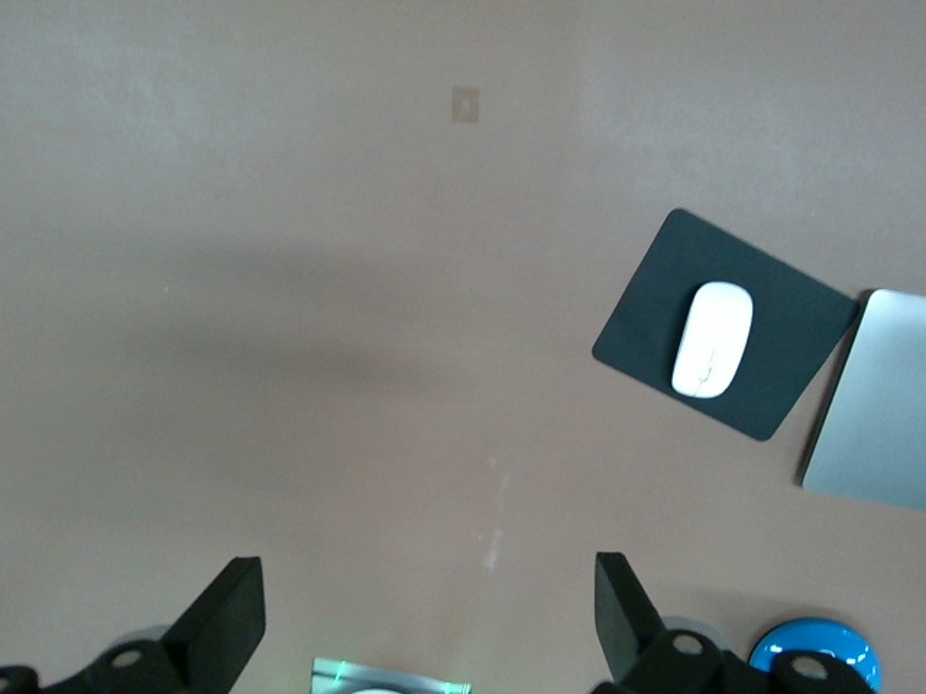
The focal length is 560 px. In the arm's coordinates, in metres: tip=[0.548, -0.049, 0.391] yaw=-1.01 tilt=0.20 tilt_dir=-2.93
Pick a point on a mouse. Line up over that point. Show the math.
Mouse: at (715, 336)
Where the gripper would land: (485, 302)
Error right in the picture ≈ 0.214 m
Error up in the picture ≈ -0.027 m
Picture right, in the arm's axes = (cos(yaw), sin(yaw)) = (cos(-1.01), sin(-1.01)) = (0.532, -0.847)
Picture up, in the arm's axes = (-sin(yaw), cos(yaw)) = (0.847, 0.532)
Move = error right × picture right + error up × picture up = 0.214 × (0.532, -0.847) + (-0.027) × (0.847, 0.532) = (0.091, -0.196) m
New position = tip + move = (0.548, -0.049) + (0.091, -0.196) = (0.639, -0.245) m
Distance to move = √(0.091² + (-0.196)²) = 0.216 m
Lined up before the move (within 0.02 m)? 0.216 ≥ 0.02, so no
